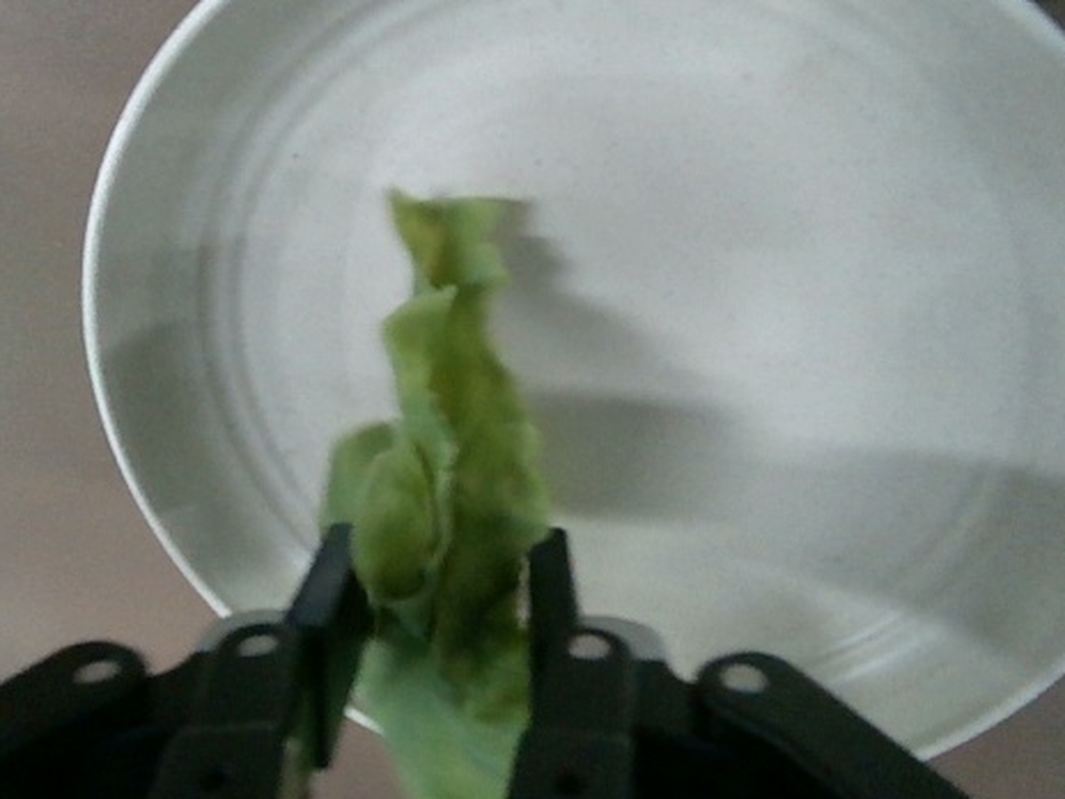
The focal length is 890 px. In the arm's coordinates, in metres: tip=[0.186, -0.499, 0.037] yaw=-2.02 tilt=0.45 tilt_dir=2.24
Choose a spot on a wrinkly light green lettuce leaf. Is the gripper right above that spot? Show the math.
Wrinkly light green lettuce leaf: pixel (439, 494)
Spot straight below the gripper: (444, 605)
Error right in the picture: about 0.003 m
Error up in the picture: about 0.035 m
Picture right, in the arm's axes = (cos(yaw), sin(yaw)) = (cos(-2.02), sin(-2.02)) = (-0.434, -0.901)
Picture up, in the arm's axes = (-sin(yaw), cos(yaw)) = (0.901, -0.434)
Move = error right * picture right + error up * picture up = 0.003 * (-0.434, -0.901) + 0.035 * (0.901, -0.434) = (0.030, -0.018) m
Target = tip + move = (0.186, -0.499) + (0.030, -0.018) = (0.216, -0.517) m
Length of the move = sqrt(0.030^2 + (-0.018)^2) = 0.035 m
Lined up (within 0.02 m)? 0.035 >= 0.02, so no
